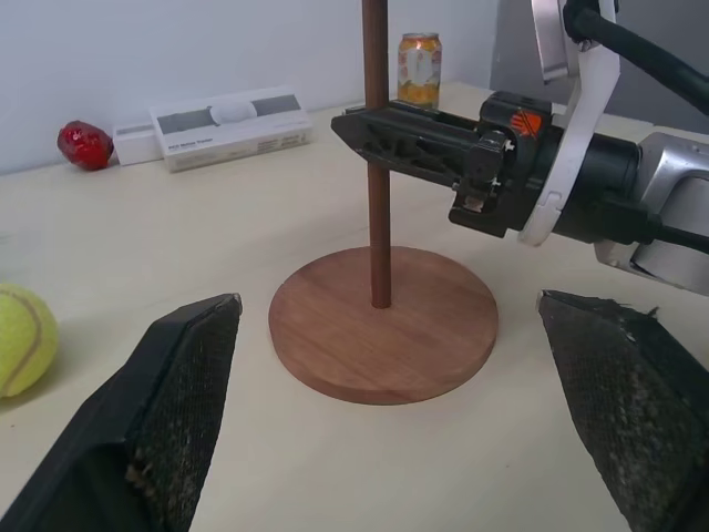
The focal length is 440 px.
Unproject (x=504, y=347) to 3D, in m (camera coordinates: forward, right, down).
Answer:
(0.266, 0.092, 0.049)

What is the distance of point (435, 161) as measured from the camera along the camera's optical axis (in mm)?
205

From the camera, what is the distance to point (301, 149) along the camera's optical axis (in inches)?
22.80

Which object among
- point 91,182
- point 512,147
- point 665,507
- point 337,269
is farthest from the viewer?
point 91,182

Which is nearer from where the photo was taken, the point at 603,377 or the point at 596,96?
the point at 603,377

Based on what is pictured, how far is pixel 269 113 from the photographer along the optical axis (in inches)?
22.42

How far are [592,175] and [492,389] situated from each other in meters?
0.122

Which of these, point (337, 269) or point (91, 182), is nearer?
point (337, 269)

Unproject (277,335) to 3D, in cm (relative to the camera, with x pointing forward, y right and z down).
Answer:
(26.4, -4.6, 4.1)

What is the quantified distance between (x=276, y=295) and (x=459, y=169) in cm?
15.3

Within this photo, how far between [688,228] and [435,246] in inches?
7.80

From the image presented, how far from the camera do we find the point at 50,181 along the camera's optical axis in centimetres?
51.7

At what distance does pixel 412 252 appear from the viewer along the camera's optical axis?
33.5cm

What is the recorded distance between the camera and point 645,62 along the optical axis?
13.1 centimetres

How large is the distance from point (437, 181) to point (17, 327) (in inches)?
9.04

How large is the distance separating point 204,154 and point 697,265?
49.3 centimetres

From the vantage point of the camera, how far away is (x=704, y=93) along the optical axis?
0.407 ft

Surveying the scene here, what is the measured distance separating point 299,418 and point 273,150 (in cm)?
42.2

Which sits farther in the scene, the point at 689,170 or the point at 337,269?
the point at 337,269

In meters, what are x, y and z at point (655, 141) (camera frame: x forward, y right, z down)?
(0.187, 0.131, -0.055)

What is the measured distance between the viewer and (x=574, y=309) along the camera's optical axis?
8.7 centimetres

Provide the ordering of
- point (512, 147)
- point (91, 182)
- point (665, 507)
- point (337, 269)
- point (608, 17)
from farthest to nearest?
point (91, 182)
point (337, 269)
point (512, 147)
point (608, 17)
point (665, 507)

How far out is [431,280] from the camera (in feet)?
1.001
